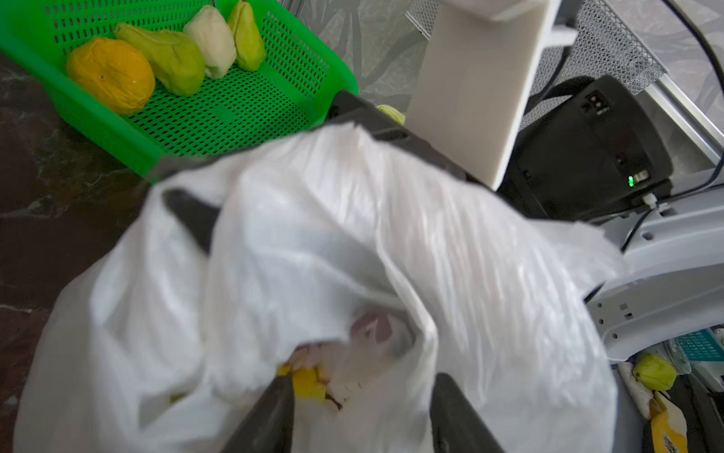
(1) Would pixel (x=406, y=7) be more than 0.31 m from the camera in this shot?
Solution: Yes
(2) How far does pixel (x=679, y=447) sit from pixel (x=50, y=186)? [metres] Leave out the unit.
Solution: 1.108
(3) So how far away from us is pixel (x=320, y=24) in this picture? [metres] Leave out the unit.
Solution: 0.686
